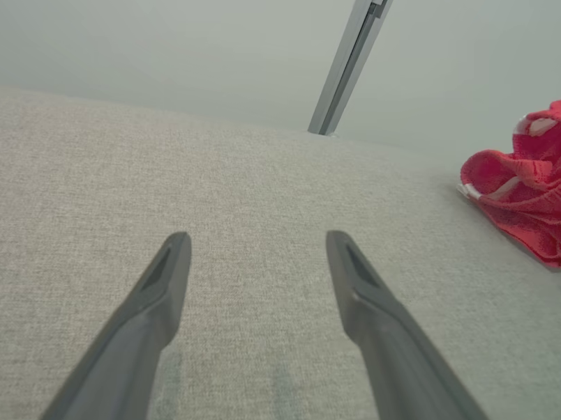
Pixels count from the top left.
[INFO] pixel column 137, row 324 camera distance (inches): 2.8
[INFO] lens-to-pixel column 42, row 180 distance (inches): 7.9
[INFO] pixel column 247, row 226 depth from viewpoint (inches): 8.5
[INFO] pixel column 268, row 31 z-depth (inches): 21.7
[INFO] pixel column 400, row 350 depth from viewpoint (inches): 2.7
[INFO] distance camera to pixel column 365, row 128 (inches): 29.2
